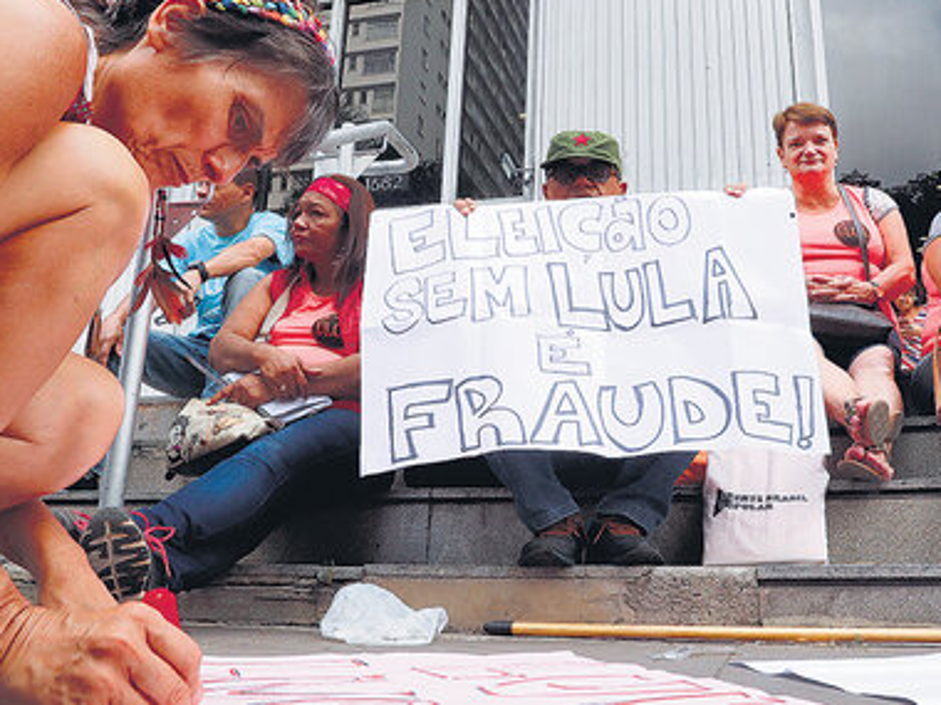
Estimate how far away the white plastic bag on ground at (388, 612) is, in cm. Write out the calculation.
Edge pixels: (329, 604), (442, 632)
Actual size ≈ 26.7 cm
Size in the image = √((442 − 329)² + (632 − 604)²) = 116 px
Focal length ≈ 880 px
Distance from the camera = focal length × actual size ÷ size in the image = 880 × 26.7 ÷ 116 = 202.6 cm
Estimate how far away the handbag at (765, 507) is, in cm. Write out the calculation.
Edge pixels: (703, 507), (826, 507)
Actual size ≈ 31.3 cm
Size in the image = 826 − 703 = 123 px
Distance from the camera = focal length × actual size ÷ size in the image = 880 × 31.3 ÷ 123 = 223.9 cm
